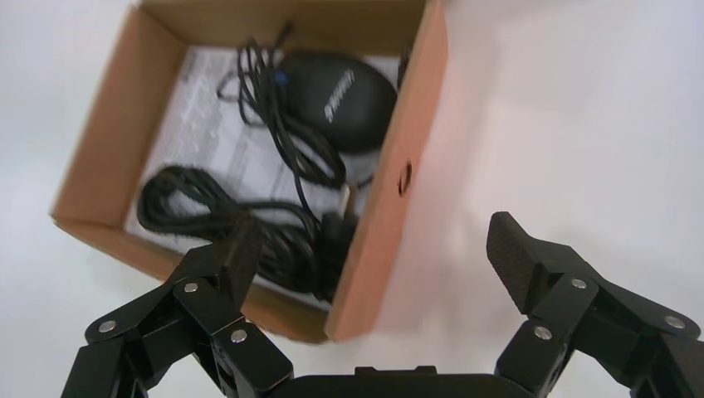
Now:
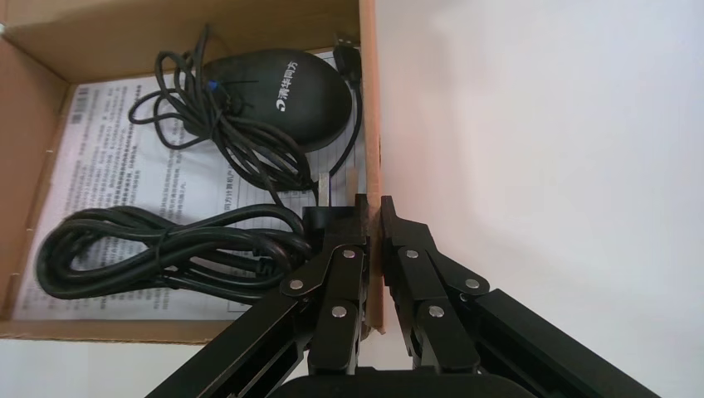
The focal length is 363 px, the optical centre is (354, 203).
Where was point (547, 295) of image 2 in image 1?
hidden
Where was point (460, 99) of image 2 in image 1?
[514, 90]
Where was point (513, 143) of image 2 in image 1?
[579, 135]
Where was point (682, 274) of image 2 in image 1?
out of view
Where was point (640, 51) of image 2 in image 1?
out of view
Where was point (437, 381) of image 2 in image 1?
on the gripper
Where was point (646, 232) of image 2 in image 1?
out of view
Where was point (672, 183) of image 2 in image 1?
out of view
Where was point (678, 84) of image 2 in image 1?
out of view
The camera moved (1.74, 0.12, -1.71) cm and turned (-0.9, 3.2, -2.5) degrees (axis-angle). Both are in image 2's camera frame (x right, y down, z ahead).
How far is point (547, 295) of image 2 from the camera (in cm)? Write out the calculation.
In image 1: hidden, so can't triangulate
Depth ~ 20.4 cm
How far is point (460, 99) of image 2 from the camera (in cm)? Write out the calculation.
In image 1: (514, 90)
Lens distortion: small
Without the rotation = (514, 90) rotated by (0.9, -3.2, 2.5) degrees = (496, 93)
Parallax in x = 496 - 460 = 36 px
Pixels from centre = 496 - 354 = 142 px
Depth = (focal length * move right - pixels from centre * move ahead) / parallax = (363 * 1.74 - 142 * (-1.71)) / 36 = (631.62 - (-242.82)) / 36 = 874.44 / 36 = 24.3 cm
